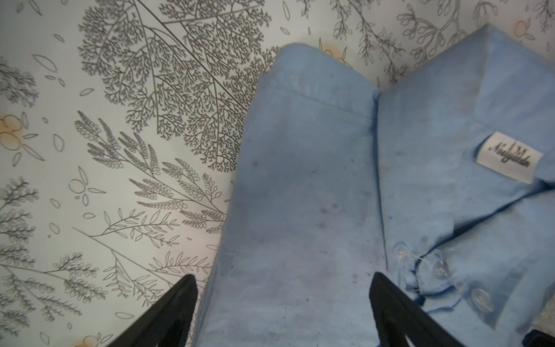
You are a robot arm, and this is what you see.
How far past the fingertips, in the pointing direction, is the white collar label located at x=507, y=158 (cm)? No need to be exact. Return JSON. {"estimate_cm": 4}
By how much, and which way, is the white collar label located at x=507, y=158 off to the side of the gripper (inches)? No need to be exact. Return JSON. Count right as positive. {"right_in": 5}
